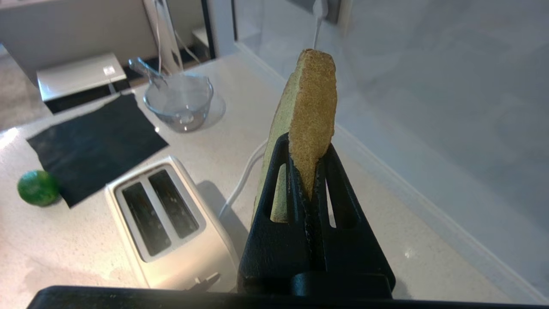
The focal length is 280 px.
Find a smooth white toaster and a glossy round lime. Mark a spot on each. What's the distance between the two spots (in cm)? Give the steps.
Smooth white toaster: pixel (164, 223), depth: about 40.5 cm
Glossy round lime: pixel (37, 187), depth: about 56.7 cm
Difference across the image: about 33.3 cm
Depth difference = 56.7 - 40.5 = 16.2 cm
Distance = sqrt(difference across the image^2 + depth difference^2) = sqrt(33.3^2 + 16.2^2) = 37.0 cm
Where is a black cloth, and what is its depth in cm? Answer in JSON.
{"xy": [94, 143], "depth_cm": 71.4}
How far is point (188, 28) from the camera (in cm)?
222.8
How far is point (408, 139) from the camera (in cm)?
54.7
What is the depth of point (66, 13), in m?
1.792
